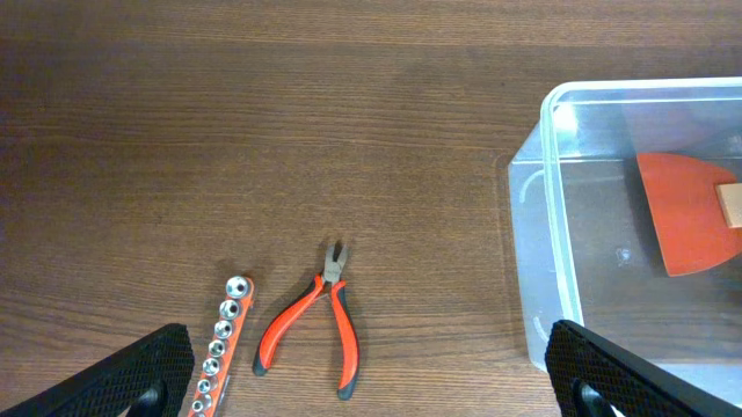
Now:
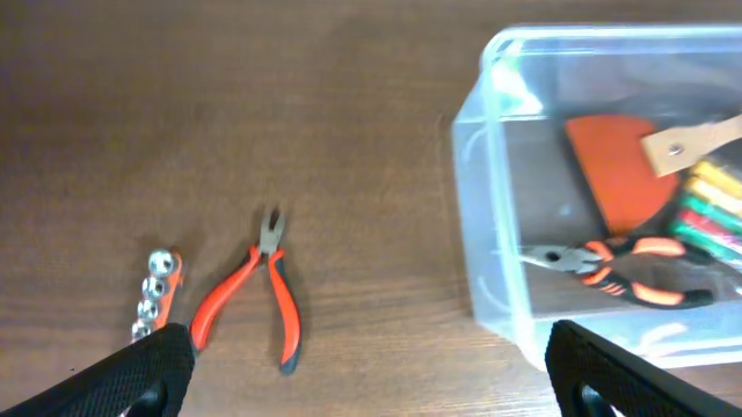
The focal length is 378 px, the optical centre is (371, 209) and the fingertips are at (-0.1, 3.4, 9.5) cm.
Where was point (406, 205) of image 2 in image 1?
[462, 242]
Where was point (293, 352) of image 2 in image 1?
[351, 378]
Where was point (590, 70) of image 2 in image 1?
[657, 116]
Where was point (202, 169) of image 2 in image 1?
[274, 202]
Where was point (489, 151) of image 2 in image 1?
[548, 191]
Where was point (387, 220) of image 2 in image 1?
[444, 256]
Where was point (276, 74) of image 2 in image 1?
[343, 116]
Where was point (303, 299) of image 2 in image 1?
[362, 327]
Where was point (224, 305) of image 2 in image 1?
[289, 328]
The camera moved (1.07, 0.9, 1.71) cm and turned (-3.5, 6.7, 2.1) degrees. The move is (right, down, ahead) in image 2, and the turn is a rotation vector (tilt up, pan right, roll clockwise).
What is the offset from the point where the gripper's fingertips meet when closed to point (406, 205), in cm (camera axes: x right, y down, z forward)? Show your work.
Match in image 1: (462, 242)
Lens distortion: small
Corrected for the turn = (462, 242) rotated by (3.5, -6.7, -2.1) degrees = (417, 216)
Parallax in x = 417 - 406 = 11 px
Pixels from centre = 417 - 371 = 46 px
Depth = (focal length · move right - pixels from centre · move ahead) / parallax = (378 · 1.07 - 46 · 1.71) / 11 = (404.46 - 78.66) / 11 = 325.8 / 11 = 29.6 cm
Right of the camera = (x - centre x) · depth / focal length = (406 - 371) · 29.6 / 378 = 2.7 cm
Down from the camera = (y - centre y) · depth / focal length = (205 - 209) · 29.6 / 378 = -0.3 cm
Offset = (right, down, depth) - fingertips = (2.7, -0.3, 29.6) - (-0.1, 3.4, 9.5) = (2.8, -3.7, 20.1) cm
Would the fingertips close on that exact spot? no
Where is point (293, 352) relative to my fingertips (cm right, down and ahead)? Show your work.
Match in image 1: (351, 378)
Lens distortion: small
Corrected for the turn = (351, 378) rotated by (3.5, -6.7, -2.1) degrees = (313, 354)
Parallax in x = 313 - 293 = 20 px
Pixels from centre = 313 - 371 = -58 px
Depth = (focal length · move right - pixels from centre · move ahead) / parallax = (378 · 1.07 - (-58) · 1.71) / 20 = (404.46 - (-99.18)) / 20 = 503.64 / 20 = 25.2 cm
Right of the camera = (x - centre x) · depth / focal length = (293 - 371) · 25.2 / 378 = -5.2 cm
Down from the camera = (y - centre y) · depth / focal length = (352 - 209) · 25.2 / 378 = 9.5 cm
Offset = (right, down, depth) - fingertips = (-5.2, 9.5, 25.2) - (-0.1, 3.4, 9.5) = (-5.1, 6.1, 15.7) cm
Would the fingertips close on that exact spot? no
